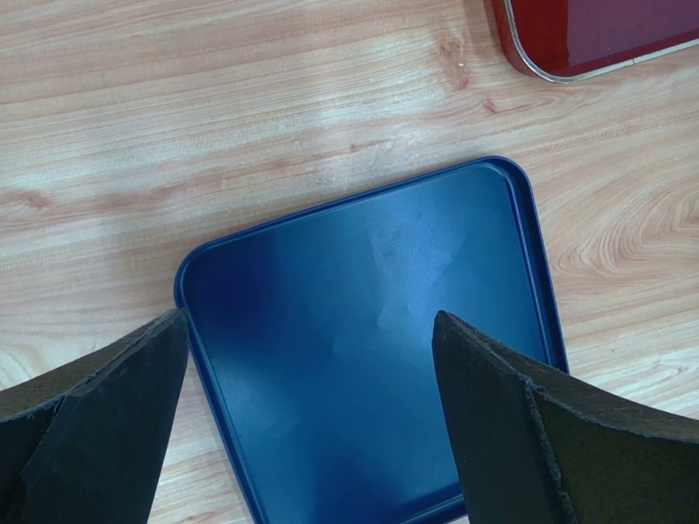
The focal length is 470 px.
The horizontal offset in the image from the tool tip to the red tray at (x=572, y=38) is 13.5 cm to the right.
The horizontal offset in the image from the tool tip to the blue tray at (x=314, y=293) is 0.1 cm to the right.
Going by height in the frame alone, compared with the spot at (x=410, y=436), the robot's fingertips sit higher.
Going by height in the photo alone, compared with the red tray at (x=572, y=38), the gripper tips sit lower.
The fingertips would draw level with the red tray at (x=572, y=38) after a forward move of 16.8 cm.
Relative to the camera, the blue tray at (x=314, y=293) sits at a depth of 23.9 cm.
